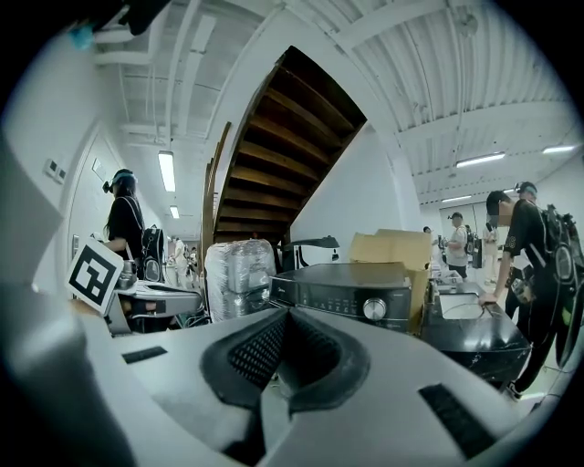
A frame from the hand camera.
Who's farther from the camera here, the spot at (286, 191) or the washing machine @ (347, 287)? the spot at (286, 191)
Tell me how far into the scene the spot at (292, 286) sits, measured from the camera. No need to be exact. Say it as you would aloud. fifty-four centimetres
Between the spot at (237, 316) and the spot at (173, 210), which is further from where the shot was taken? the spot at (173, 210)
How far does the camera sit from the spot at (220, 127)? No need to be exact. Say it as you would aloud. one hundred thirteen centimetres
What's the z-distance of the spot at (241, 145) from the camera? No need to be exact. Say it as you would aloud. one hundred nine centimetres
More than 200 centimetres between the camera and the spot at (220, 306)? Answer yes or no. no
